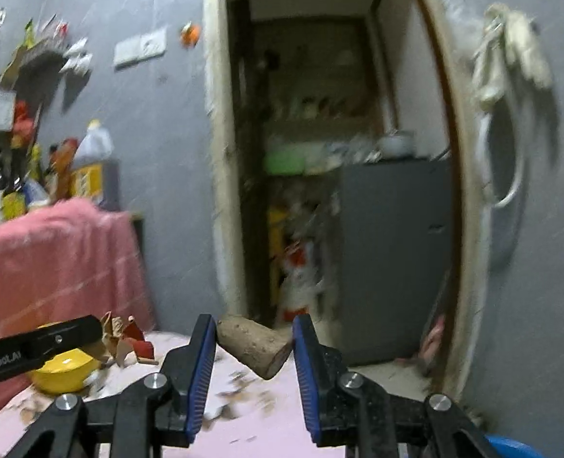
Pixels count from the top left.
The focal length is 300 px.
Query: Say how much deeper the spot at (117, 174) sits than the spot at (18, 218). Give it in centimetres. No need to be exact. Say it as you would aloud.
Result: twenty-seven centimetres
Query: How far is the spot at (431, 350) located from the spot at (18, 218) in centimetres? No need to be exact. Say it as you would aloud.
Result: one hundred thirty-eight centimetres
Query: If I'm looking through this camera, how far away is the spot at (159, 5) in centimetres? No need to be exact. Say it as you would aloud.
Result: sixty-eight centimetres
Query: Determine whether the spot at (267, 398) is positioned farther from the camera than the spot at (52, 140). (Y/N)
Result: N
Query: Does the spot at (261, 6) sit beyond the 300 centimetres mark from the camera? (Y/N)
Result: N
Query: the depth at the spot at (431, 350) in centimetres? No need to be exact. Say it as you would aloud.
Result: one hundred five centimetres
